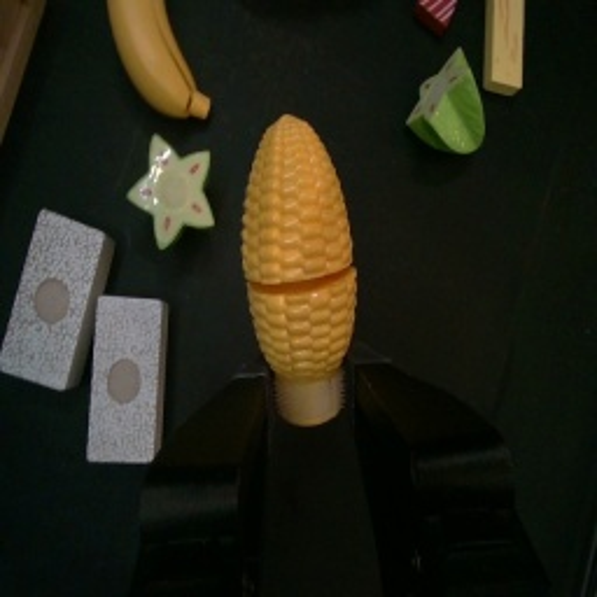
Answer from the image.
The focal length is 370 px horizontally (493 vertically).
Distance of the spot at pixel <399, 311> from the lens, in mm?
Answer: 287 mm.
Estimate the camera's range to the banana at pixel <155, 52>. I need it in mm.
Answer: 236 mm.
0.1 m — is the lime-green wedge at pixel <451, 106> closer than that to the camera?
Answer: No.
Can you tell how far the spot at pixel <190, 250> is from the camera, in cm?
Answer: 26.5 cm.
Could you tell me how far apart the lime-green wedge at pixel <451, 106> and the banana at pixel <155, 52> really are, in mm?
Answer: 206 mm.
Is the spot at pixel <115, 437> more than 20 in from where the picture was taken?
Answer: No.
